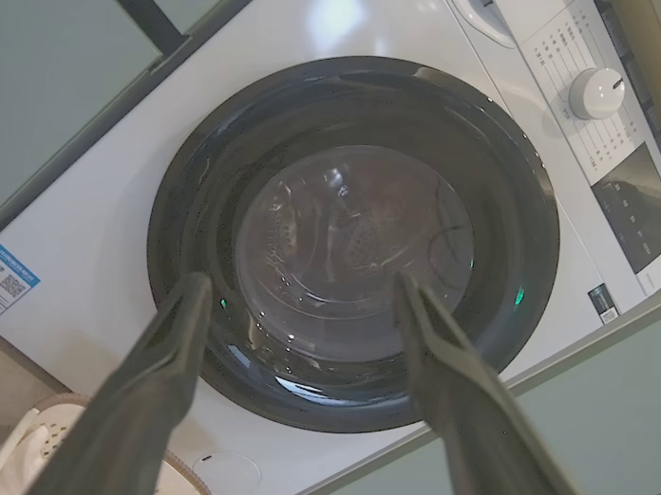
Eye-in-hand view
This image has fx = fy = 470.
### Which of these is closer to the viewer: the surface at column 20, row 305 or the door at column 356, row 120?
That would be the door at column 356, row 120.

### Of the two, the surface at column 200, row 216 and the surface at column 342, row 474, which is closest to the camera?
the surface at column 200, row 216

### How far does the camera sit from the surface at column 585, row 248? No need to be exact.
Maybe 589 millimetres.

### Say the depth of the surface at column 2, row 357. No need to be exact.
Close to 648 millimetres.

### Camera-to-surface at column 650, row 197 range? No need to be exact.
The depth is 565 millimetres.

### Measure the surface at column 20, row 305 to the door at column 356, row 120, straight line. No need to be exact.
It comes to 502 millimetres.

